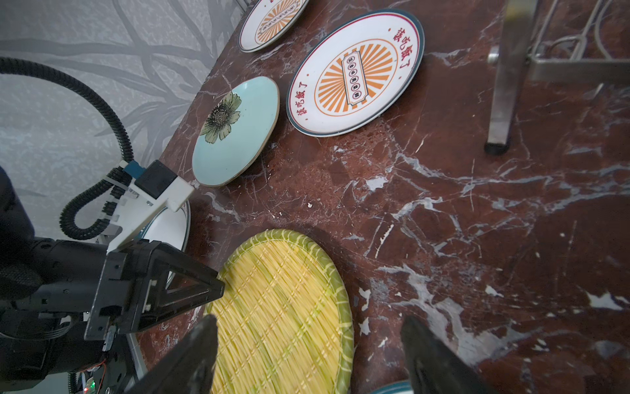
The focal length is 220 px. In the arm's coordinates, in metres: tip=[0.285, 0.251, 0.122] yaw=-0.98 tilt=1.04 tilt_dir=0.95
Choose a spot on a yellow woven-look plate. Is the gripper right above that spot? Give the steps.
Yellow woven-look plate: at (283, 315)
Going straight down, the gripper lands at: (381, 324)
Offset right in the picture ≈ -0.095 m
Offset up in the picture ≈ 0.006 m
Picture right, in the arm's axes = (cos(yaw), sin(yaw)) = (cos(-0.98), sin(-0.98)) = (0.557, -0.830)
Picture up, in the arm's axes = (-sin(yaw), cos(yaw)) = (0.830, 0.557)
Move = offset right * picture right + offset up * picture up = -0.095 * (0.557, -0.830) + 0.006 * (0.830, 0.557) = (-0.048, 0.082) m
Goal = tip + move = (0.285, 0.251) + (-0.048, 0.082) = (0.237, 0.333) m
Distance to move = sqrt((-0.048)^2 + 0.082^2) = 0.095 m
Lined up (within 0.02 m)? 0.095 >= 0.02, so no
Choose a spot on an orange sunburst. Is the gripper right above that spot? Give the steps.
Orange sunburst: at (379, 58)
Going straight down, the gripper lands at: (381, 324)
Offset right in the picture ≈ 0.040 m
Offset up in the picture ≈ 0.274 m
Picture right, in the arm's axes = (cos(yaw), sin(yaw)) = (cos(-0.98), sin(-0.98)) = (0.557, -0.830)
Picture up, in the arm's axes = (-sin(yaw), cos(yaw)) = (0.830, 0.557)
Move = offset right * picture right + offset up * picture up = 0.040 * (0.557, -0.830) + 0.274 * (0.830, 0.557) = (0.250, 0.119) m
Goal = tip + move = (0.285, 0.251) + (0.250, 0.119) = (0.535, 0.370) m
Distance to move = sqrt(0.250^2 + 0.119^2) = 0.277 m
Lined up (within 0.02 m)? 0.277 >= 0.02, so no
